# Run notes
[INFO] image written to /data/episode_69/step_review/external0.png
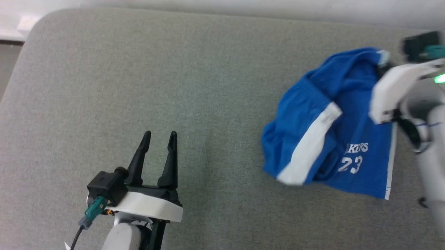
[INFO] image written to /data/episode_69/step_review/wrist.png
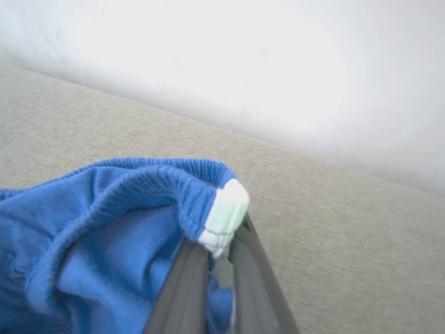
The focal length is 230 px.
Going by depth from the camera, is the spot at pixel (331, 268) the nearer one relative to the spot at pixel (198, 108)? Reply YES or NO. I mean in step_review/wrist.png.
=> YES
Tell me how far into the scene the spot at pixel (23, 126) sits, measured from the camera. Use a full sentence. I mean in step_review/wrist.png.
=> The depth at the spot at pixel (23, 126) is 23.5 centimeters.
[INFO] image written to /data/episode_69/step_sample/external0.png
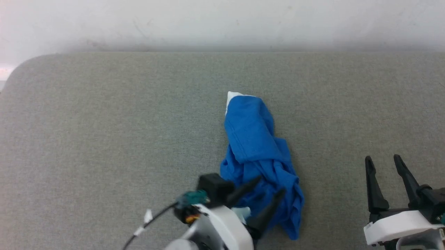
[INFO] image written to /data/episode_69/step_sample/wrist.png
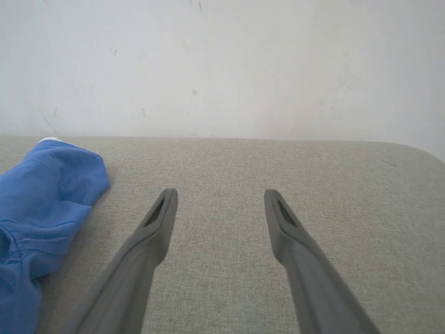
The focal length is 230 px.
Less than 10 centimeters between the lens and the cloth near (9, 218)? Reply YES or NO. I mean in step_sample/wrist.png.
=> NO
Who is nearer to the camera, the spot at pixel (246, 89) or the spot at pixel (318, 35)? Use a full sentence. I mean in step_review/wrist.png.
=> Checking the spot at pixel (246, 89) against the spot at pixel (318, 35), the one with less depth is the spot at pixel (318, 35).
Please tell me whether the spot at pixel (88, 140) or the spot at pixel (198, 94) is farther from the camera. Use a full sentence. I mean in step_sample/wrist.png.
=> Of the spot at pixel (88, 140) and the spot at pixel (198, 94), the one farther from the camera is the spot at pixel (198, 94).
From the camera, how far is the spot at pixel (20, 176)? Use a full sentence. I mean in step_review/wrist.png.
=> The camera sees the spot at pixel (20, 176) at a depth of 19.7 centimeters.
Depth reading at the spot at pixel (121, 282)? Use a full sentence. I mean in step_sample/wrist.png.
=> The depth of the spot at pixel (121, 282) is 6.4 centimeters.
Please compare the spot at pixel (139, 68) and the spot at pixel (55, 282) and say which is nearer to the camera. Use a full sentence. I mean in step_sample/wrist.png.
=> The spot at pixel (139, 68) and the spot at pixel (55, 282) differ in depth, and the closer of them is the spot at pixel (55, 282).
